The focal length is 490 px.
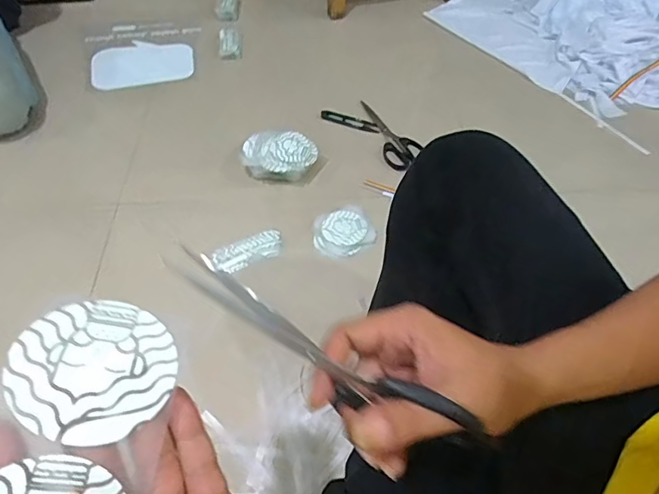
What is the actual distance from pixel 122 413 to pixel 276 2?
115.1 cm

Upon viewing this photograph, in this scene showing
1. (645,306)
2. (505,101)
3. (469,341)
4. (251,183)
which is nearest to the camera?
(469,341)

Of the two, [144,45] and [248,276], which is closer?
[248,276]

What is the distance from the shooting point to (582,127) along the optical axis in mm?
929

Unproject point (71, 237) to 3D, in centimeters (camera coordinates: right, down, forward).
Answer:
(-41.4, -1.5, 82.4)

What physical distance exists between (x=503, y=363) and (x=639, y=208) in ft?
2.253

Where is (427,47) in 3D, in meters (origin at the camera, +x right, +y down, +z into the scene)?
(0.229, -0.464, 1.136)

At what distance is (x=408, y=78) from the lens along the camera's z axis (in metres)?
1.141

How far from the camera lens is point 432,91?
111.6cm

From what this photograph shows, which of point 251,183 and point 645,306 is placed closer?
point 645,306

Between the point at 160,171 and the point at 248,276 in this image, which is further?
the point at 160,171

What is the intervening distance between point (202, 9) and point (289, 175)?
66.3 cm

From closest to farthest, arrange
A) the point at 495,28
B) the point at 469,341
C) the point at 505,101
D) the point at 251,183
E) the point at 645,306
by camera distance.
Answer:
the point at 469,341
the point at 645,306
the point at 251,183
the point at 505,101
the point at 495,28

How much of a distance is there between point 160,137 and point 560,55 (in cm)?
85.2

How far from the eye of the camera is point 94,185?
856 millimetres

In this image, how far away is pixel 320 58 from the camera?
1.188 meters

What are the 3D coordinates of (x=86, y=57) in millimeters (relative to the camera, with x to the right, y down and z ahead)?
(-503, -396, 1063)

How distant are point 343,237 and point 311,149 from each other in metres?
0.177

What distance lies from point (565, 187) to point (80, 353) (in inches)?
33.01

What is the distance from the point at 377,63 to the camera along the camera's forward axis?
3.789 ft

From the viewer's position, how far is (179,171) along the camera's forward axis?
0.885 meters

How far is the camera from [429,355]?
0.298m

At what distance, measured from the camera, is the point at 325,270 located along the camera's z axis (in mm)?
743
